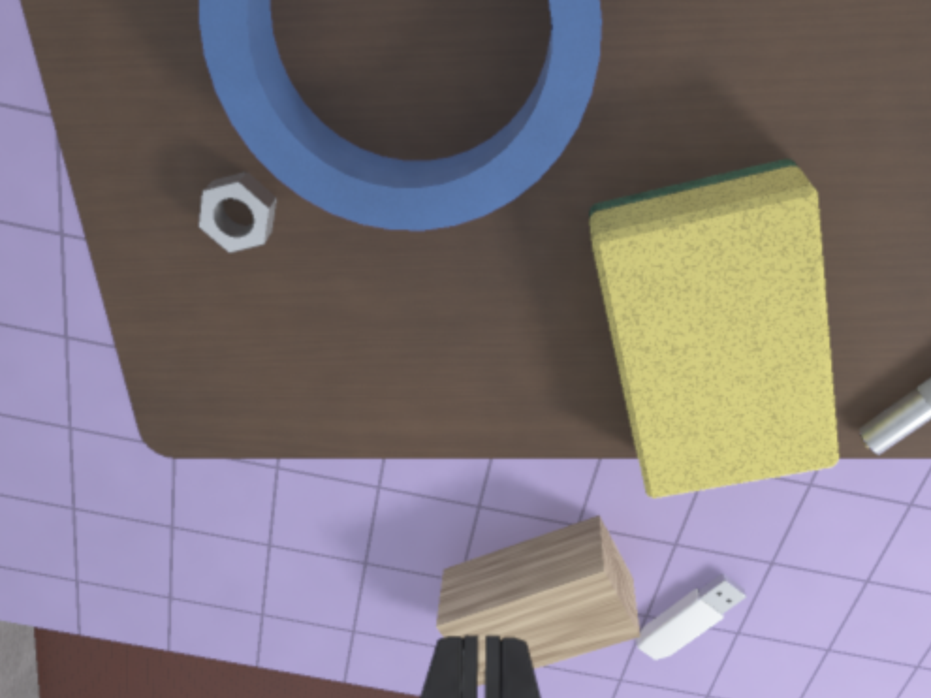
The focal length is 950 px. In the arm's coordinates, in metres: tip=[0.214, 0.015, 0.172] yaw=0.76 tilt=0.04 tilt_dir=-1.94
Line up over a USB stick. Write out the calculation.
USB stick: pixel (689, 618)
Going straight down, the gripper lands at: (509, 264)
Offset right in the picture: about 0.073 m
Offset up in the picture: about -0.137 m
Picture right, in the arm's axes = (cos(yaw), sin(yaw)) = (cos(0.76), sin(0.76)) = (0.725, 0.689)
Picture up, in the arm's axes = (-sin(yaw), cos(yaw)) = (-0.689, 0.725)
Move = offset right * picture right + offset up * picture up = 0.073 * (0.725, 0.689) + (-0.137) * (-0.689, 0.725) = (0.147, -0.049) m
New position = tip + move = (0.214, 0.015) + (0.147, -0.049) = (0.361, -0.034) m
Length of the move = sqrt(0.147^2 + (-0.049)^2) = 0.155 m
Lined up already (within 0.02 m)? 0.155 >= 0.02, so no
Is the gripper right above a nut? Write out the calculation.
Nut: pixel (224, 224)
Going straight down, the gripper lands at: (509, 264)
Offset right in the picture: about -0.085 m
Offset up in the picture: about 0.012 m
Picture right, in the arm's axes = (cos(yaw), sin(yaw)) = (cos(0.76), sin(0.76)) = (0.725, 0.689)
Picture up, in the arm's axes = (-sin(yaw), cos(yaw)) = (-0.689, 0.725)
Move = offset right * picture right + offset up * picture up = -0.085 * (0.725, 0.689) + 0.012 * (-0.689, 0.725) = (-0.070, -0.050) m
New position = tip + move = (0.214, 0.015) + (-0.070, -0.050) = (0.144, -0.035) m
Length of the move = sqrt((-0.070)^2 + (-0.050)^2) = 0.086 m
Lined up (within 0.02 m)? 0.086 >= 0.02, so no
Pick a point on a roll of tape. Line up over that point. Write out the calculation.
Roll of tape: pixel (347, 164)
Going straight down, the gripper lands at: (509, 264)
Offset right in the picture: about -0.045 m
Offset up in the picture: about 0.035 m
Picture right, in the arm's axes = (cos(yaw), sin(yaw)) = (cos(0.76), sin(0.76)) = (0.725, 0.689)
Picture up, in the arm's axes = (-sin(yaw), cos(yaw)) = (-0.689, 0.725)
Move = offset right * picture right + offset up * picture up = -0.045 * (0.725, 0.689) + 0.035 * (-0.689, 0.725) = (-0.057, -0.006) m
New position = tip + move = (0.214, 0.015) + (-0.057, -0.006) = (0.157, 0.009) m
Length of the move = sqrt((-0.057)^2 + (-0.006)^2) = 0.057 m
Lined up already (within 0.02 m)? 0.057 >= 0.02, so no
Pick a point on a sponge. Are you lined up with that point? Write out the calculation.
Sponge: pixel (721, 328)
Going straight down, the gripper lands at: (509, 264)
Offset right in the picture: about 0.061 m
Offset up in the picture: about -0.006 m
Picture right, in the arm's axes = (cos(yaw), sin(yaw)) = (cos(0.76), sin(0.76)) = (0.725, 0.689)
Picture up, in the arm's axes = (-sin(yaw), cos(yaw)) = (-0.689, 0.725)
Move = offset right * picture right + offset up * picture up = 0.061 * (0.725, 0.689) + (-0.006) * (-0.689, 0.725) = (0.048, 0.038) m
New position = tip + move = (0.214, 0.015) + (0.048, 0.038) = (0.262, 0.053) m
Length of the move = sqrt(0.048^2 + 0.038^2) = 0.061 m
Lined up (within 0.02 m)? 0.061 >= 0.02, so no
